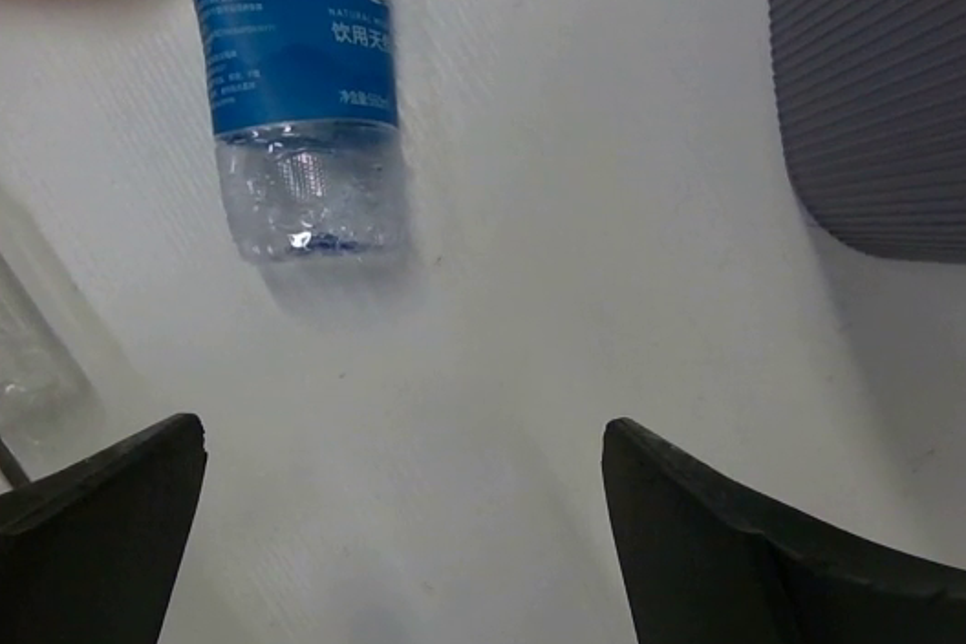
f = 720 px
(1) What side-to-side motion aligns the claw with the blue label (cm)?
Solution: 4.0 centimeters left
